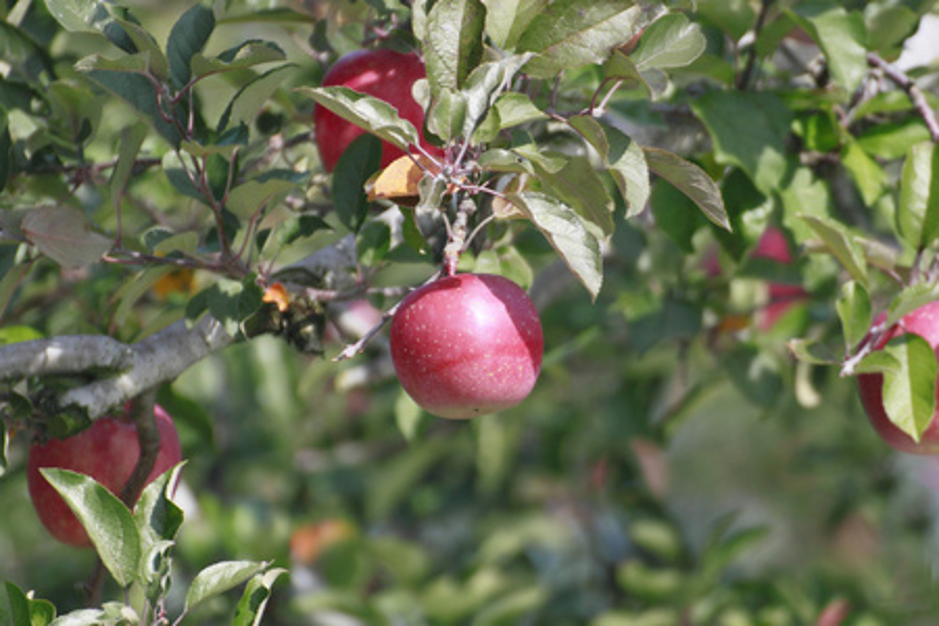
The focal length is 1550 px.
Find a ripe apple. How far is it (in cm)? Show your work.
Location: (94, 462)
Edges: (34, 503), (172, 420)
Apparent size = √((172 - 34)² + (503 - 420)²) = 161 px
Real size ≈ 8.9 cm
Depth = focal length · real size / apparent size = 1550 · 8.9 / 161 = 85.7 cm
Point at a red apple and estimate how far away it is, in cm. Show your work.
Location: (466, 345)
Edges: (393, 355), (541, 334)
Apparent size = √((541 - 393)² + (355 - 334)²) = 149 px
Real size ≈ 7.0 cm
Depth = focal length · real size / apparent size = 1550 · 7.0 / 149 = 72.8 cm
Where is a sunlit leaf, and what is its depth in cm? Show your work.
Location: (101, 522)
Edges: (53, 468), (136, 576)
Apparent size = √((136 - 53)² + (576 - 468)²) = 136 px
Real size ≈ 6.4 cm
Depth = focal length · real size / apparent size = 1550 · 6.4 / 136 = 72.9 cm
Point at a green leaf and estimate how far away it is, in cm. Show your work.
Location: (366, 113)
Edges: (299, 88), (418, 140)
Apparent size = √((418 - 299)² + (140 - 88)²) = 130 px
Real size ≈ 5.9 cm
Depth = focal length · real size / apparent size = 1550 · 5.9 / 130 = 70.3 cm
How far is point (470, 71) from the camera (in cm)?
71.9
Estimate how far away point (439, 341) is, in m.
0.72
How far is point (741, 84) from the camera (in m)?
0.93
